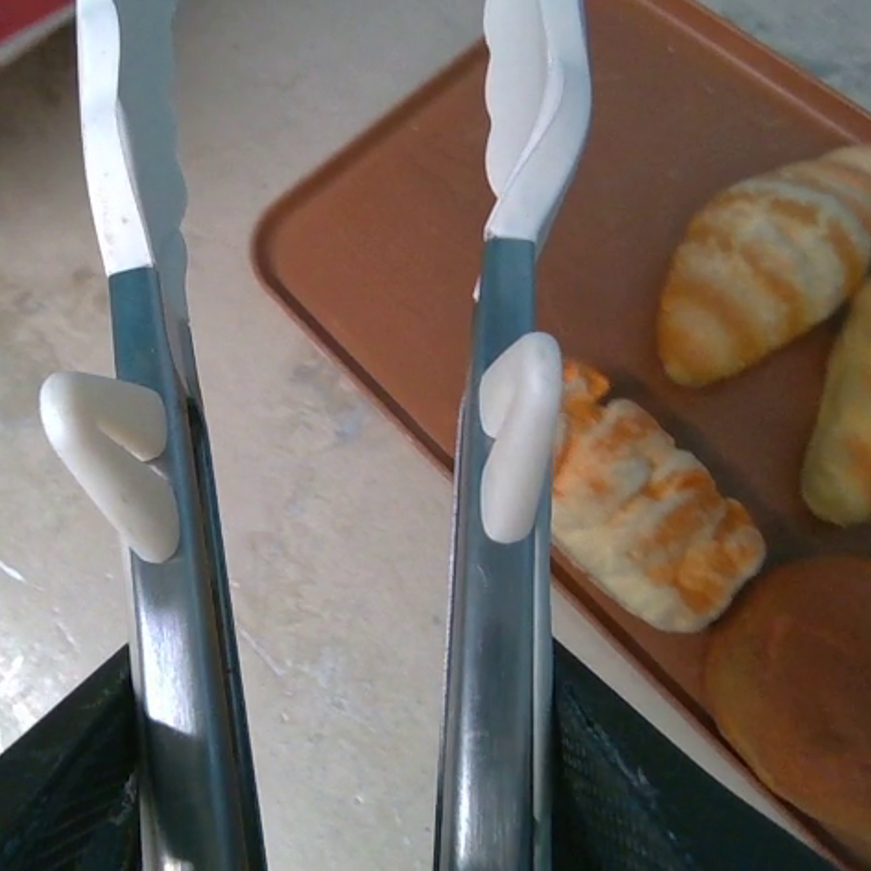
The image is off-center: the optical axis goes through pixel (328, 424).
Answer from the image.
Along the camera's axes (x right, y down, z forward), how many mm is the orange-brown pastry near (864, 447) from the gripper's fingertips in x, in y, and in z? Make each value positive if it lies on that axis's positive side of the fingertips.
(205, -24, 180)
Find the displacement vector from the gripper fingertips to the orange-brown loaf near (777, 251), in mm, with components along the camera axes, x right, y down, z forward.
(177, -101, 190)
